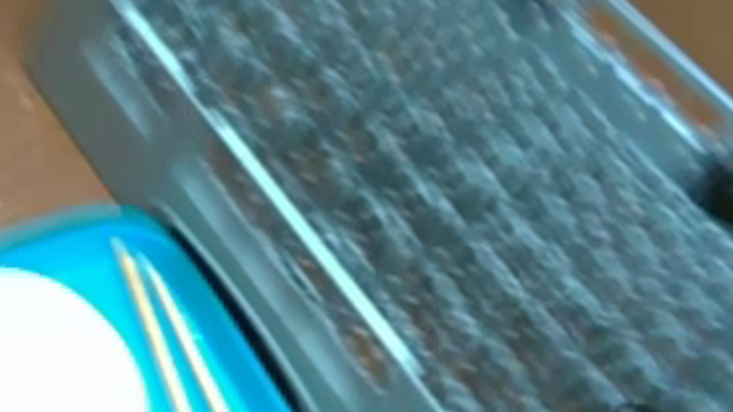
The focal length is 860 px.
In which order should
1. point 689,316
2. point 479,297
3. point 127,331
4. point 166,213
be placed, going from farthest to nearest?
1. point 689,316
2. point 479,297
3. point 166,213
4. point 127,331

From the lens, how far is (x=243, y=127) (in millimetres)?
600

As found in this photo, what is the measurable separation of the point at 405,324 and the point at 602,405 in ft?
0.45

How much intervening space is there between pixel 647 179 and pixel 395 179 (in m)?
0.27

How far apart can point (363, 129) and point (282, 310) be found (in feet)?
0.67

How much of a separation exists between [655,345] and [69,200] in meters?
0.42

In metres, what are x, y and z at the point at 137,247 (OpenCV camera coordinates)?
(-0.136, 0.026, 0.497)

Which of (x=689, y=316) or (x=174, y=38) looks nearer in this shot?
(x=174, y=38)

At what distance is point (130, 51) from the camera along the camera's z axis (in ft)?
1.56

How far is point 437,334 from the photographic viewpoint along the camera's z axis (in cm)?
57.0

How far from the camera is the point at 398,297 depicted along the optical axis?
1.879ft

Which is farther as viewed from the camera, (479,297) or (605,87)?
(605,87)

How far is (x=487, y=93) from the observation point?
74.4 cm

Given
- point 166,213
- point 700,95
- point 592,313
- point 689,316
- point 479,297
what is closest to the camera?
point 166,213

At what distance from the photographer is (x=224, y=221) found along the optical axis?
0.48 meters

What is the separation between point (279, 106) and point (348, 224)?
103 mm

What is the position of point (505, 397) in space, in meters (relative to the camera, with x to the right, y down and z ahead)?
(0.081, 0.116, 0.562)

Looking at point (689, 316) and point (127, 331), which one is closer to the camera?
point (127, 331)

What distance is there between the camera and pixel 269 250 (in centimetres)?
46.6

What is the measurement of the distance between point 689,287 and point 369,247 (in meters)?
0.27

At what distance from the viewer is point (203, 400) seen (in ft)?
1.53

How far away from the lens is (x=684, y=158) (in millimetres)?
794

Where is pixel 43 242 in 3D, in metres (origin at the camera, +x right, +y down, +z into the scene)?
(-0.180, 0.022, 0.457)
